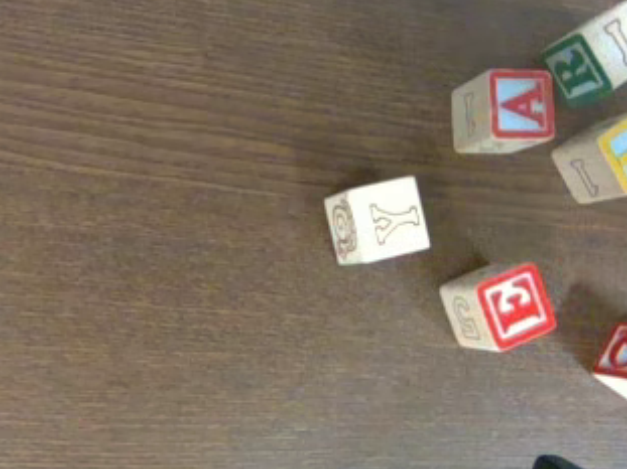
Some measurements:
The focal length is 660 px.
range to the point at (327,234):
29.7 centimeters
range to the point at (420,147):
31.5 centimeters
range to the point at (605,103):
34.8 centimeters
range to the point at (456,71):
32.4 centimeters
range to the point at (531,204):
33.0 centimeters
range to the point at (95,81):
27.1 centimeters
